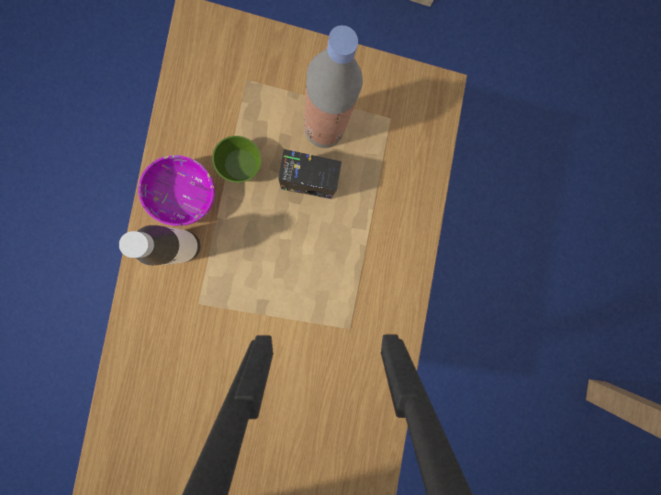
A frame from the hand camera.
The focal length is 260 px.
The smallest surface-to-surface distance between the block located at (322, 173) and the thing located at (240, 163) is 0.034 m.
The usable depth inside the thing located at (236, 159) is 0.026 m.
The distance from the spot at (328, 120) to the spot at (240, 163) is 0.168 m.
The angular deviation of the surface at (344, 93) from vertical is 29 deg.
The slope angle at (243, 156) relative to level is 1 deg.
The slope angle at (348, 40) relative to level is 0 deg.
